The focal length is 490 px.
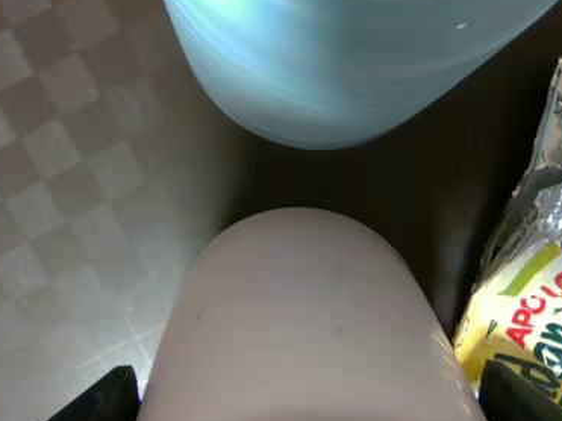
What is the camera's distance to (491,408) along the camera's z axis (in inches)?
3.39

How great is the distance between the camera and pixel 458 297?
0.452ft

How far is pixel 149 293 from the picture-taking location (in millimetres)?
137

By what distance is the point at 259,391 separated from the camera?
0.065 m

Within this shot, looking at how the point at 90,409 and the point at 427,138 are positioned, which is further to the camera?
the point at 427,138

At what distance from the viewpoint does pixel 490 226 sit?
135 millimetres

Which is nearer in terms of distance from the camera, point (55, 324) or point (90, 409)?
point (90, 409)

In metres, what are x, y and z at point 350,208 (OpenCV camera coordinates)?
(0.019, -0.001, 0.134)

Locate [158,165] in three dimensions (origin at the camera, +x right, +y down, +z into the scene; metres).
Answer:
(-0.032, -0.012, 0.133)

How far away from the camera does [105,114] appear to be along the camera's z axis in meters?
0.131

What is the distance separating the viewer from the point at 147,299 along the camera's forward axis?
0.452 ft

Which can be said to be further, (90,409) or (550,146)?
(550,146)

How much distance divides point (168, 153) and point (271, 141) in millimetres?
27

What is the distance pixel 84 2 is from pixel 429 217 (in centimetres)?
10.6

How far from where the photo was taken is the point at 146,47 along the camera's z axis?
0.129 m

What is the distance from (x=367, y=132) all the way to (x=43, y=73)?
3.30 inches

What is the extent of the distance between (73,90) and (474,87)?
0.105 meters

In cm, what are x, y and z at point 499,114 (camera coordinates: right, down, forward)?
(6.0, -2.6, 13.1)

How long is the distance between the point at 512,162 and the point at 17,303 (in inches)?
5.58

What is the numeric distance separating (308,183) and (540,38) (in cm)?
7.4

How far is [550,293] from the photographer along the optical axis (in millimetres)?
122
